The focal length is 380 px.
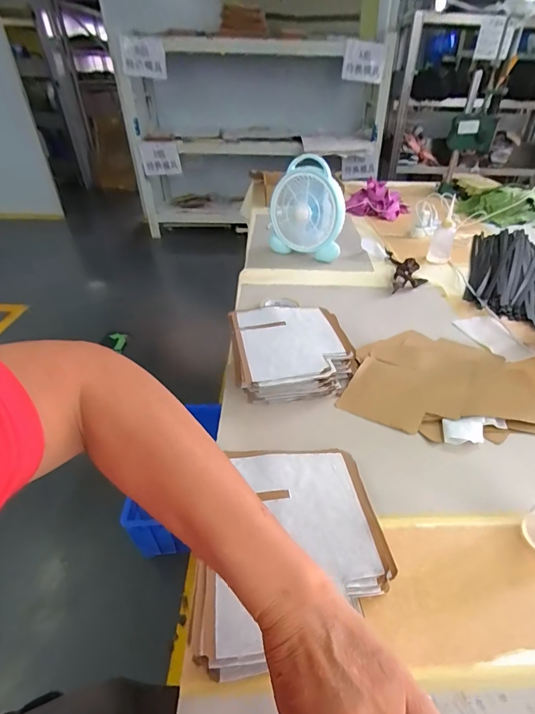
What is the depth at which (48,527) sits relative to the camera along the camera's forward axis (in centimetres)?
110.1

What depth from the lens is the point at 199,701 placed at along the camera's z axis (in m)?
0.311

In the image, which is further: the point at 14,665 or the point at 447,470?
the point at 14,665

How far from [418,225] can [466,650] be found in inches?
49.94

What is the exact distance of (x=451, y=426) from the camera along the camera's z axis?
58.0 centimetres

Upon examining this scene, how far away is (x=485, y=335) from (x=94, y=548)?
122.9 centimetres

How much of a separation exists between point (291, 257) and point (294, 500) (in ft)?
2.804

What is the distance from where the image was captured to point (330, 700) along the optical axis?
18.1 centimetres

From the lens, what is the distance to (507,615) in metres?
0.354

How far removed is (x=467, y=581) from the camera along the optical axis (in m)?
0.386

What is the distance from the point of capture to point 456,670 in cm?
31.5

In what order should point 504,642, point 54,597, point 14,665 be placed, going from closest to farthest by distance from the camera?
1. point 504,642
2. point 14,665
3. point 54,597

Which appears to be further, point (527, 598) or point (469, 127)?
point (469, 127)

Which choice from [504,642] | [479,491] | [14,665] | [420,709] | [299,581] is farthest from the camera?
[14,665]

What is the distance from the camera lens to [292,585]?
0.230m

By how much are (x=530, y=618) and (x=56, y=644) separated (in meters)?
1.161

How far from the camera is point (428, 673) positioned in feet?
1.030

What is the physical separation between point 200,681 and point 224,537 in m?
0.197

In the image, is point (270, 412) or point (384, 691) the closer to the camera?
point (384, 691)

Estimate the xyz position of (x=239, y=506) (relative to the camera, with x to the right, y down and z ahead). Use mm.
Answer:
(-18, 102, 248)

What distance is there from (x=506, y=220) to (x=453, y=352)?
0.952 metres

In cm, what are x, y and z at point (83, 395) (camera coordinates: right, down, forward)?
(-11.9, 2.8, 26.1)

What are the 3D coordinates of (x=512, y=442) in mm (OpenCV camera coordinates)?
(388, 136, 564)
